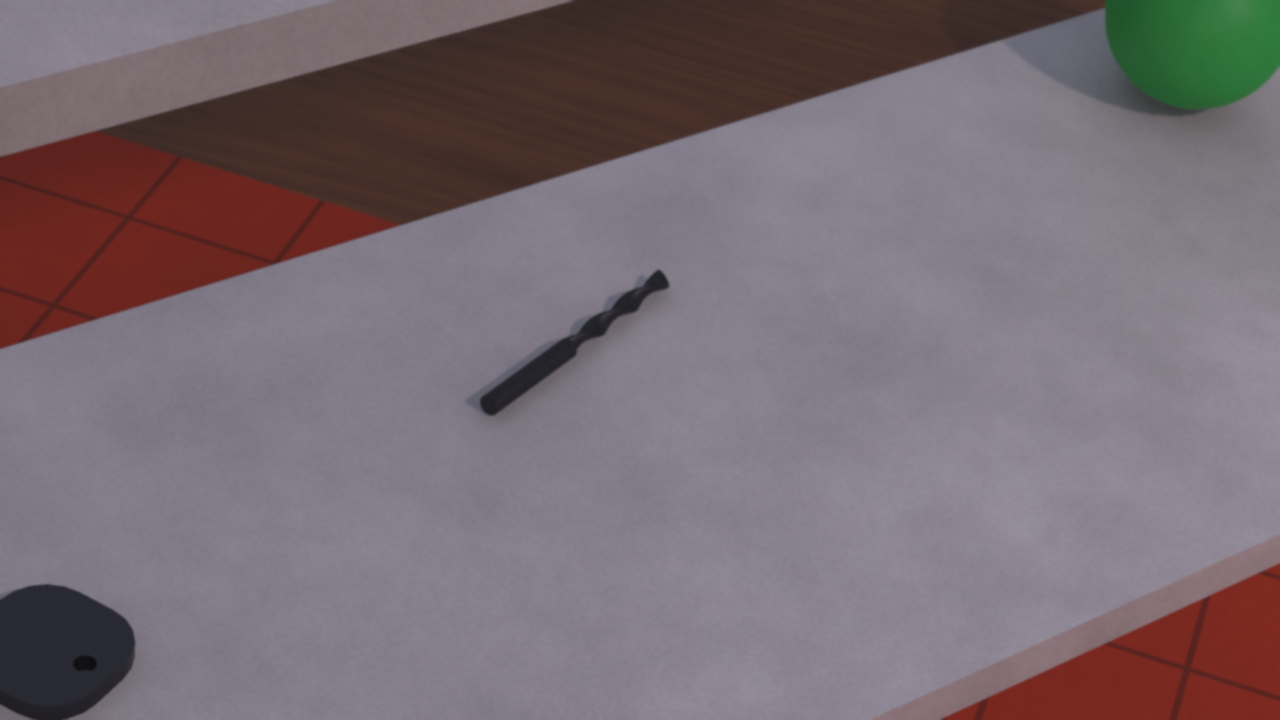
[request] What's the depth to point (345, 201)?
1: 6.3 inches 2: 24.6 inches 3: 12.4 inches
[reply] 2: 24.6 inches
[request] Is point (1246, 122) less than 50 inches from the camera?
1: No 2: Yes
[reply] 2: Yes
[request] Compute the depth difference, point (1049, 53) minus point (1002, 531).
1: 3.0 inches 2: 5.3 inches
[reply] 2: 5.3 inches
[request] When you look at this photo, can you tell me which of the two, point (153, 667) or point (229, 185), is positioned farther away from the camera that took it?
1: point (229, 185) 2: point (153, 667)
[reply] 1: point (229, 185)
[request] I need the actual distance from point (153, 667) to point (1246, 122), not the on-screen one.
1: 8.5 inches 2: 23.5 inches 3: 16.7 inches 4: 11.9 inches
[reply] 4: 11.9 inches
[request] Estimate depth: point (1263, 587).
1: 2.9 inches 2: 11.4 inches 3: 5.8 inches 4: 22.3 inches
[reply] 4: 22.3 inches
